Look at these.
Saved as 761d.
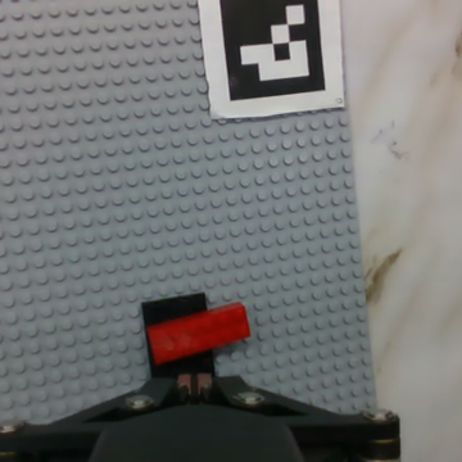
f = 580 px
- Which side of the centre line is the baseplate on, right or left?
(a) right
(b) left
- b
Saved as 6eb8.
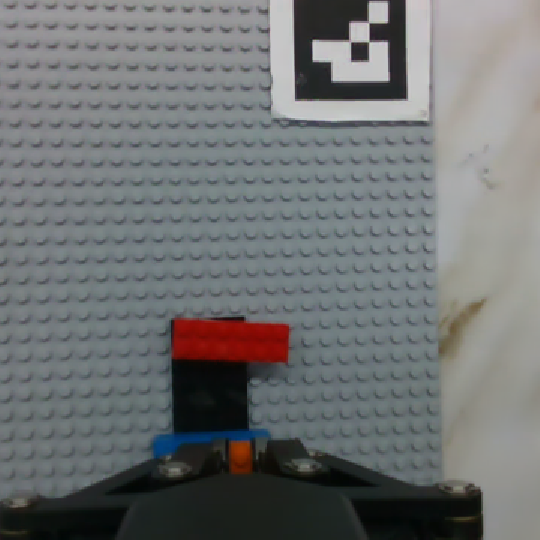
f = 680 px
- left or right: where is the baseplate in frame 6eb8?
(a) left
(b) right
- a
